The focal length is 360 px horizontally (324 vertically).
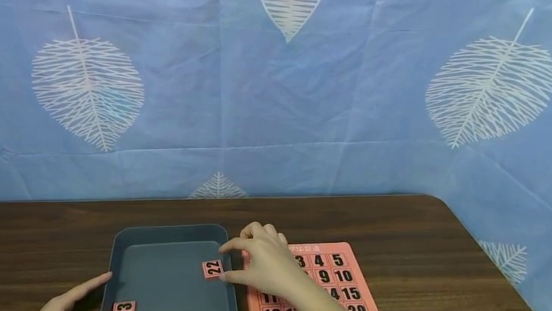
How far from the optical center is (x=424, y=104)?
0.655 m

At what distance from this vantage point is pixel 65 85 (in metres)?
0.501

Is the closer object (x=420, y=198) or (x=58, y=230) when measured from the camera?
(x=58, y=230)

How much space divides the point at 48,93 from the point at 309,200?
20.59 inches

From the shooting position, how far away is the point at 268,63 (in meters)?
0.546

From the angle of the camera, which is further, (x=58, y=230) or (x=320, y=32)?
(x=58, y=230)

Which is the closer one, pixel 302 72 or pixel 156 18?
pixel 156 18

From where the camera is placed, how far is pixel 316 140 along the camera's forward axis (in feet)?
2.205

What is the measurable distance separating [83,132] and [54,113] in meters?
0.057

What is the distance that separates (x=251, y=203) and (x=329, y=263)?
19.6 cm

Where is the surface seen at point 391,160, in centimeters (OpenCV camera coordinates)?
(21.9, 1.0, 73.9)

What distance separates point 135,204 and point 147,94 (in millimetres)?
280

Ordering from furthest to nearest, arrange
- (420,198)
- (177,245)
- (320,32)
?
(420,198) > (177,245) > (320,32)

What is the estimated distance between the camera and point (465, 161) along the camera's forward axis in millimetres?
717

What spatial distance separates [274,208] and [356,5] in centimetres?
41.0

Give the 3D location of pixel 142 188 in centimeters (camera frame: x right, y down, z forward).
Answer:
(-26.6, 7.3, 69.2)

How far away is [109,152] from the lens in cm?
60.6

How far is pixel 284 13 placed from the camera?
0.494 m

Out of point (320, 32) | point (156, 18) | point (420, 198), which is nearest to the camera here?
point (156, 18)

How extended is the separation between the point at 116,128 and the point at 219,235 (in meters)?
0.266

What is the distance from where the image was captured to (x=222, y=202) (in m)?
0.728

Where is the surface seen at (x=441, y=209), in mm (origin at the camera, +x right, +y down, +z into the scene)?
(326, 119, 784)

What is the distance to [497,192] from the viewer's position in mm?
681
